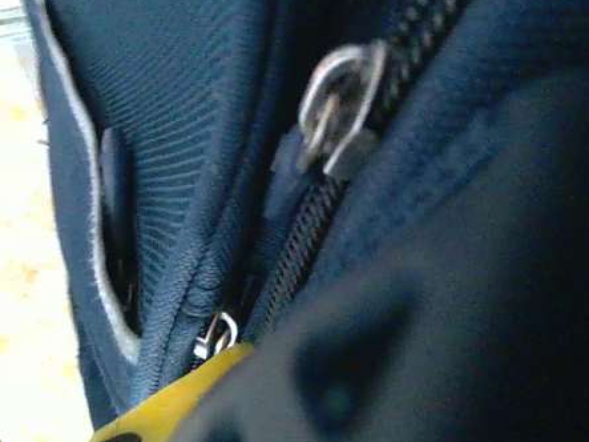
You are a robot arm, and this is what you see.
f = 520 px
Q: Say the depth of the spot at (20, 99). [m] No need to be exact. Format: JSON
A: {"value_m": 0.72}
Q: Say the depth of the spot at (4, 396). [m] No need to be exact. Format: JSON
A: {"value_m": 0.68}
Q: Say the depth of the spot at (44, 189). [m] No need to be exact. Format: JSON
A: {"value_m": 0.73}
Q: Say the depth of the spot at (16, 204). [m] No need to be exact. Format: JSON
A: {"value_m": 0.71}
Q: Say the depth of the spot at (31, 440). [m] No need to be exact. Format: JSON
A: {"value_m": 0.69}
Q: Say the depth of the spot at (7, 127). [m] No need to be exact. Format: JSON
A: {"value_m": 0.71}
